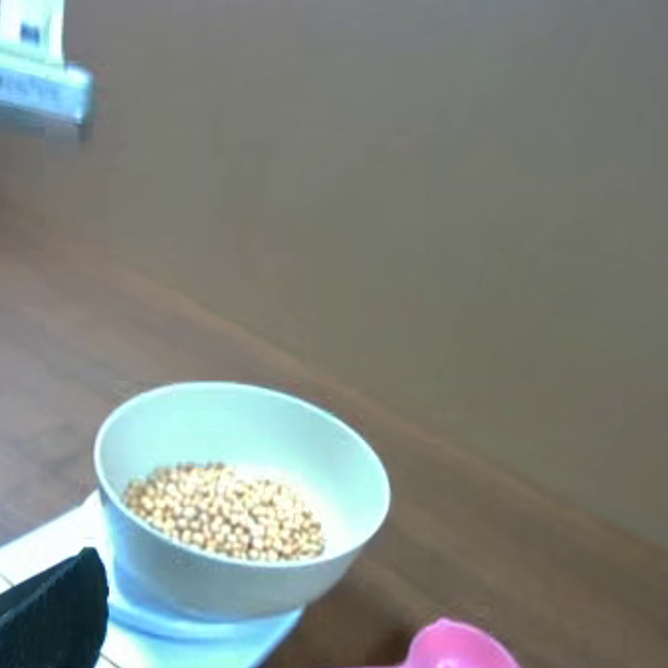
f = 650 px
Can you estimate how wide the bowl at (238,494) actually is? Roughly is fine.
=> I'd estimate 16 cm.
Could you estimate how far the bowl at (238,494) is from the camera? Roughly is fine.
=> Roughly 40 cm.
